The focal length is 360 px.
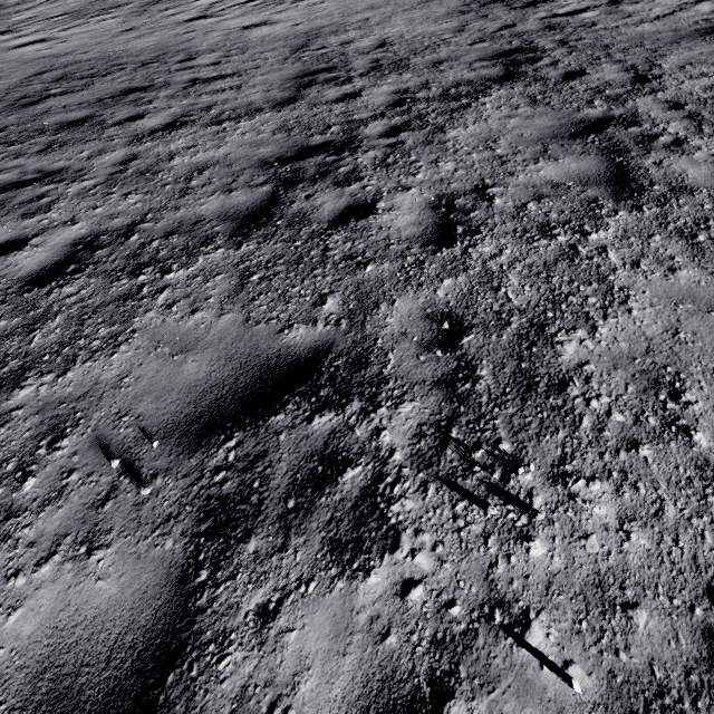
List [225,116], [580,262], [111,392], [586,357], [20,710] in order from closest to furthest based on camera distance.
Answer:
1. [20,710]
2. [586,357]
3. [111,392]
4. [580,262]
5. [225,116]

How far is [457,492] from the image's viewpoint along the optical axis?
201cm

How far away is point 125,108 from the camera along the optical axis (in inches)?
283

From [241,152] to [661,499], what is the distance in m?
6.19

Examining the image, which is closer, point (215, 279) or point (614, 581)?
point (614, 581)

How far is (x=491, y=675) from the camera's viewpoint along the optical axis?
154 cm

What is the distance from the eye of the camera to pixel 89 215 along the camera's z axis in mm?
4520

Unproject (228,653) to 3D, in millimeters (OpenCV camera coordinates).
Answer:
(-601, 1381, 1665)

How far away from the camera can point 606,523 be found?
6.09ft

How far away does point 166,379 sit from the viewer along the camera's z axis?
107 inches

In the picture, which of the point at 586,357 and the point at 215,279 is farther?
the point at 215,279

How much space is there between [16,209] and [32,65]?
946 cm

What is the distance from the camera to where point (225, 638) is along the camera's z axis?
170cm

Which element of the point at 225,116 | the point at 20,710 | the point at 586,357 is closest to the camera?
the point at 20,710

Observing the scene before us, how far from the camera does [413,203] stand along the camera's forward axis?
4.01 m

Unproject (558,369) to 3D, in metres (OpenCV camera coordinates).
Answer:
(1.38, 0.09, 2.46)

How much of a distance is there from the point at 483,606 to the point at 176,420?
214 centimetres

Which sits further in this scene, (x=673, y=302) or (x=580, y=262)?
(x=580, y=262)

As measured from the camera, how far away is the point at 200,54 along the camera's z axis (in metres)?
9.55

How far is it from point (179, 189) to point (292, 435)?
13.8ft

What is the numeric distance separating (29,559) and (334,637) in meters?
1.77

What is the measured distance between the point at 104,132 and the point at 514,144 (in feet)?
22.8

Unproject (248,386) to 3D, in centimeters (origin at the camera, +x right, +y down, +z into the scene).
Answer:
(-79, 21, 259)
